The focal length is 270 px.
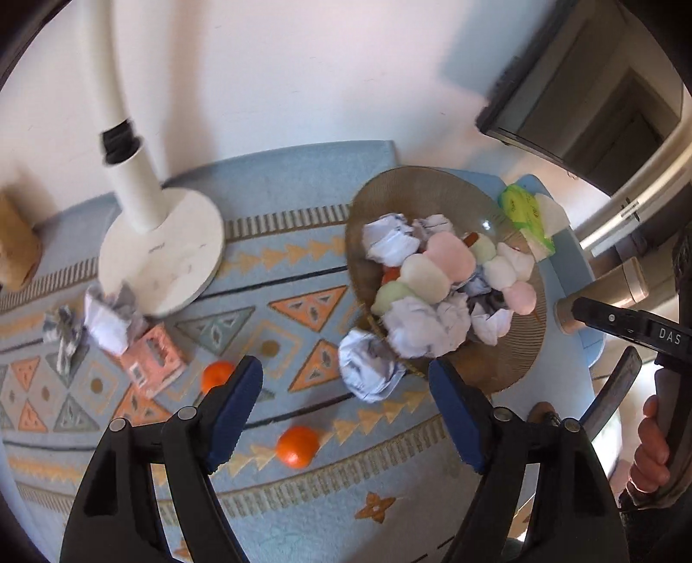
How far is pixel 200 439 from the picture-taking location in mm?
61

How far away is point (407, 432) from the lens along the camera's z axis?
238 millimetres

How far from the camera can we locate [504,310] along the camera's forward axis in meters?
0.245

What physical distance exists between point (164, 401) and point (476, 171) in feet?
2.063

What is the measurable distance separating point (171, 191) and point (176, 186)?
0.071 ft

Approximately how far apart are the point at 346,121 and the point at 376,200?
0.123 meters

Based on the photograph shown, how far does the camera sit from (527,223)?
13.82 inches

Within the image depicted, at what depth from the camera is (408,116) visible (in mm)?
301

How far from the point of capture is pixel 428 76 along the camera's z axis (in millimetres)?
239

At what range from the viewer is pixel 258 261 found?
26.7 cm

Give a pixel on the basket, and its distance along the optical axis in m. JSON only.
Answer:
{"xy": [515, 347], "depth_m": 0.254}

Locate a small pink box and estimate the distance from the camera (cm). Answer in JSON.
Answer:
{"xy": [152, 360], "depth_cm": 18.3}

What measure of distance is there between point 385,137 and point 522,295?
0.275 m

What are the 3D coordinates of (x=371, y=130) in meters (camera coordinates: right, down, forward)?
(0.038, -0.217, 0.313)

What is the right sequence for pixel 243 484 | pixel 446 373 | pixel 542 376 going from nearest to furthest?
1. pixel 446 373
2. pixel 243 484
3. pixel 542 376

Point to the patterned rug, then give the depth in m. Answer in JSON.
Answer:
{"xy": [303, 243], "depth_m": 0.290}

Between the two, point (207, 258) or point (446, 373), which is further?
point (207, 258)

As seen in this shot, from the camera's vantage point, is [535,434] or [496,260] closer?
[535,434]

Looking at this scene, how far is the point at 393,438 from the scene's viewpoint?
0.232 m

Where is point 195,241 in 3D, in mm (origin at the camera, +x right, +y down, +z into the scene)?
(-151, -50, 239)
